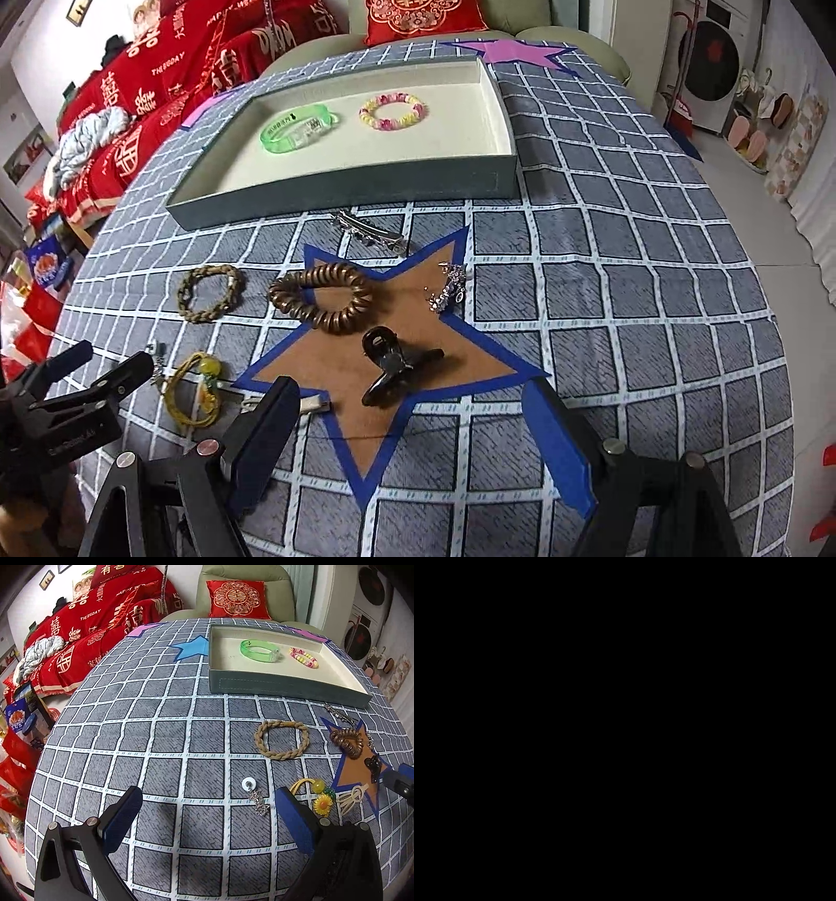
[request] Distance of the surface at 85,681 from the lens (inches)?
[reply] 9.8 in.
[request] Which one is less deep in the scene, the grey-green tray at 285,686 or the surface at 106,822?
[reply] The surface at 106,822.
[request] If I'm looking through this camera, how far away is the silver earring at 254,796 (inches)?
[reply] 4.9 in.
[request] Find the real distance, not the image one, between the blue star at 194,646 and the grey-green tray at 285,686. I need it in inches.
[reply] 8.1 in.
